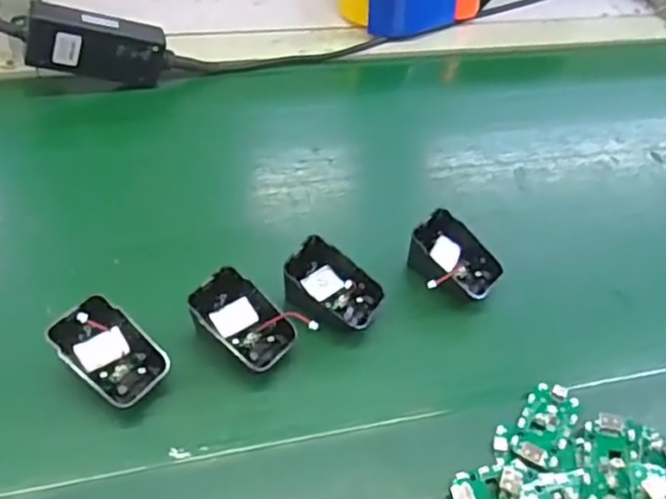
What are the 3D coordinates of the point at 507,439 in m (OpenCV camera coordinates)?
(0.109, 0.118, 0.416)

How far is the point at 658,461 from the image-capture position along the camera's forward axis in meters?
0.401

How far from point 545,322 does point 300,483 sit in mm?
250

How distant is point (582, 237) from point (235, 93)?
1.335 ft

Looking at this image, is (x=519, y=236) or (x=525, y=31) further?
(x=525, y=31)

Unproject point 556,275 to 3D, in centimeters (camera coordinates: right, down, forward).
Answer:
(18.6, 2.1, 55.3)

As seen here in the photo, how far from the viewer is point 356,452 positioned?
1.312 feet

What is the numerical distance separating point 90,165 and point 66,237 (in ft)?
0.265

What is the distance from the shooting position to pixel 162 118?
72.8cm

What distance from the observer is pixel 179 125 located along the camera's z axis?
74.2 cm

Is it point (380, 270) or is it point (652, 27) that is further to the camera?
point (652, 27)

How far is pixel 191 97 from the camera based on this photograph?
28.88 inches

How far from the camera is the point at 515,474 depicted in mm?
395

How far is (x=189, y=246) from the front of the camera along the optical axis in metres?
0.778

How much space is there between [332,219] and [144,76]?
230 millimetres

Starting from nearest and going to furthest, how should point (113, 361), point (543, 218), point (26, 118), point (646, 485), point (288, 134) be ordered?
point (646, 485)
point (113, 361)
point (543, 218)
point (26, 118)
point (288, 134)

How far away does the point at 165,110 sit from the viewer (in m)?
0.725

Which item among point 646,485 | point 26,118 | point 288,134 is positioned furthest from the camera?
point 288,134

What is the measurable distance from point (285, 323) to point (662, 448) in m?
0.245

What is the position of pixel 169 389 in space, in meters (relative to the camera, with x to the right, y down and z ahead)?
(-0.107, 0.092, 0.441)

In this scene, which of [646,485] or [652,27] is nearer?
[646,485]

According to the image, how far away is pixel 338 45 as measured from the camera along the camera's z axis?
0.694 metres

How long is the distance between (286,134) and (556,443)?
1.632 ft
